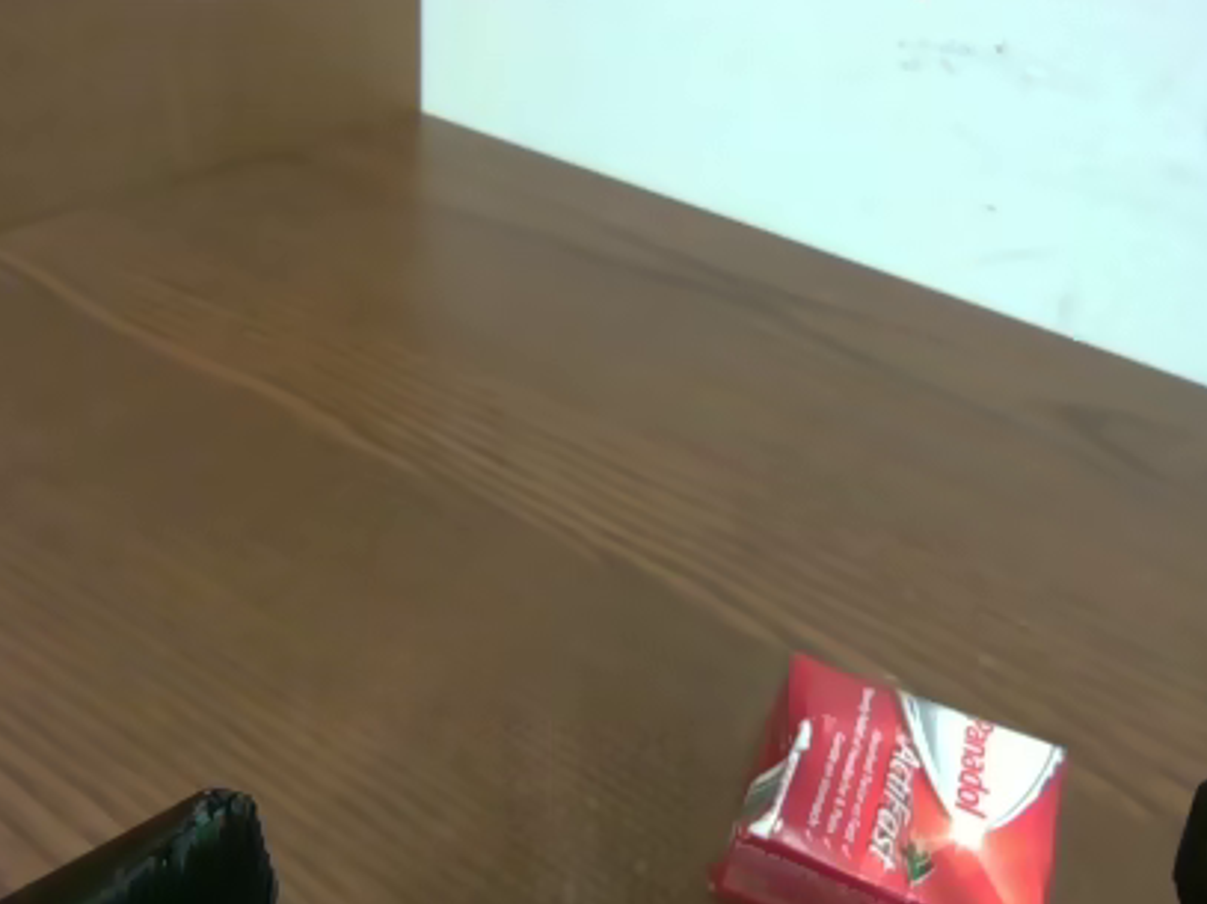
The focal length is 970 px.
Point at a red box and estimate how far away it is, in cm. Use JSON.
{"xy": [894, 834], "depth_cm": 24.8}
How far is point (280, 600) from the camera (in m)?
0.323
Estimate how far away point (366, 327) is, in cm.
47.1
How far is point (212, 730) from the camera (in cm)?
28.0
